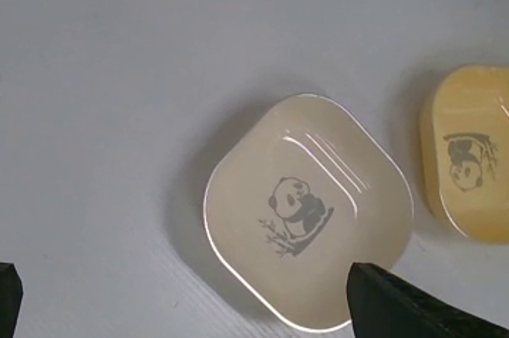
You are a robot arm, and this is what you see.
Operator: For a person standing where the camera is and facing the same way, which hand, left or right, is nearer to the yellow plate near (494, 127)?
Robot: right
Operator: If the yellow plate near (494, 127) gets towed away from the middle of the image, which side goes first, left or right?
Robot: right
